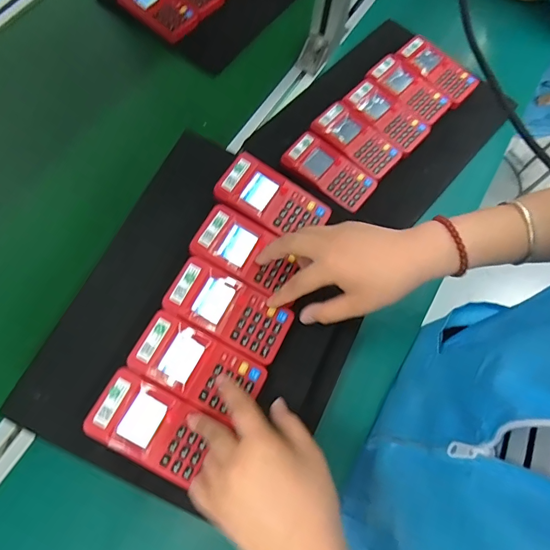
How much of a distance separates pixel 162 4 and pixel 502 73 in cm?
66.0

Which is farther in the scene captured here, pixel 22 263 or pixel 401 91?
pixel 22 263

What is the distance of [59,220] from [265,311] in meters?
0.589

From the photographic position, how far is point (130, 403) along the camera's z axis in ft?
1.196

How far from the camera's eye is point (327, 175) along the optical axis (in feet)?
1.729

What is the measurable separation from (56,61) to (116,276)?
47.1 centimetres

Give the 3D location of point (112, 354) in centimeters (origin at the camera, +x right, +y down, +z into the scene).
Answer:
(-18.3, 9.0, 45.8)

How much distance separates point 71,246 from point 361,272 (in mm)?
672

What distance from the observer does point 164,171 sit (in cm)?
47.0

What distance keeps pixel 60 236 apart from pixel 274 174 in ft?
1.822

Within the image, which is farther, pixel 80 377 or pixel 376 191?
pixel 376 191

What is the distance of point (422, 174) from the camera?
1.829 ft

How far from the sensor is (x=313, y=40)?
2.004ft

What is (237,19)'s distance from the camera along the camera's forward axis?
700mm

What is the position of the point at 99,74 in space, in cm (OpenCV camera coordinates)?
(-30.9, -35.3, 70.8)

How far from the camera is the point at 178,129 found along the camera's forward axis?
752 millimetres

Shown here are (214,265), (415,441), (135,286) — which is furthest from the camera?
(135,286)

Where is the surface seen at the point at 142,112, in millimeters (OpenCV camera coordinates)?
(-245, -300, 741)

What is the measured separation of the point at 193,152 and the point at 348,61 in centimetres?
29.8

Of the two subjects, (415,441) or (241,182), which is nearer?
(415,441)

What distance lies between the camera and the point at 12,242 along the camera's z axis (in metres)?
0.773

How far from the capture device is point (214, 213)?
42.3 cm

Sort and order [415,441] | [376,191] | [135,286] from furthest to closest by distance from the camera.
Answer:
[376,191]
[135,286]
[415,441]
